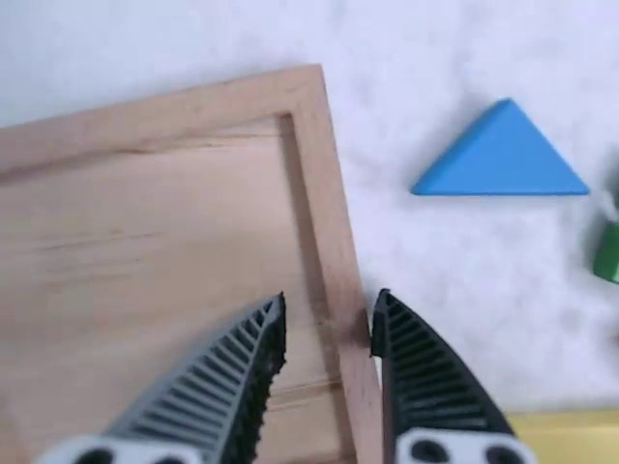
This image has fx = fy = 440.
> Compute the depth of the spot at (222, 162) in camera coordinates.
11.4 cm
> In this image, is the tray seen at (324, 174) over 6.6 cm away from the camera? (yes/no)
Yes
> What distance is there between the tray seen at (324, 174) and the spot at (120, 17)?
6.4 cm
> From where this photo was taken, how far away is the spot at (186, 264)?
11.9 cm
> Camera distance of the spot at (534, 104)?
12.0 cm
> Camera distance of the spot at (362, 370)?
12.8 cm
